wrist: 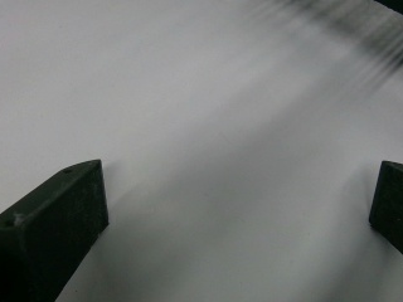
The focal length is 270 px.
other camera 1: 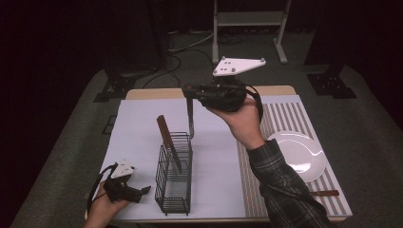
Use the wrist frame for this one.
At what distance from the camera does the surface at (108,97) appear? 133 millimeters.
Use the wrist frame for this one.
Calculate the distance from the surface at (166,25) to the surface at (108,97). 54 millimeters.
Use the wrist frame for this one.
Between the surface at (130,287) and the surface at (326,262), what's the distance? 68 millimeters.
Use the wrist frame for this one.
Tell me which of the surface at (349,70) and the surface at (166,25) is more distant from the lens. The surface at (166,25).
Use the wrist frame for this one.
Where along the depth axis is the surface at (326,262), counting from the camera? 92 millimeters.
